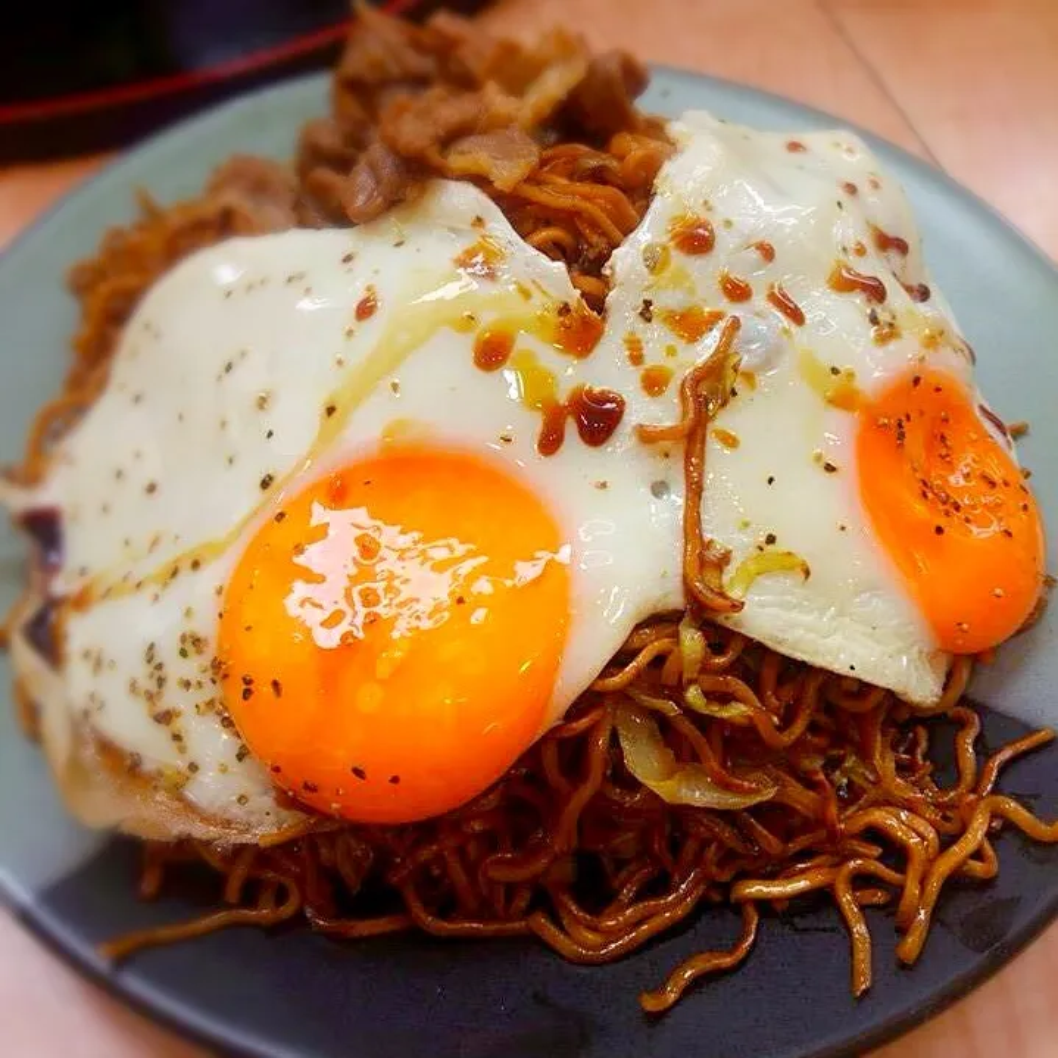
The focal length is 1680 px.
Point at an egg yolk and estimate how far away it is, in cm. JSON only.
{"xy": [396, 634], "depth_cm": 19.1}
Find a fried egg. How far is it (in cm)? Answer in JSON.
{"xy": [833, 409], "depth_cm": 20.1}
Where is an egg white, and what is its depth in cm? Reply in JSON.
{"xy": [409, 373], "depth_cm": 20.1}
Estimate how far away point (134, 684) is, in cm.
21.0
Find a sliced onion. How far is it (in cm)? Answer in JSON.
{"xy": [671, 771], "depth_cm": 20.3}
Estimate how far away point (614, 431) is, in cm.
19.8
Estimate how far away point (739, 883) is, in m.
0.205
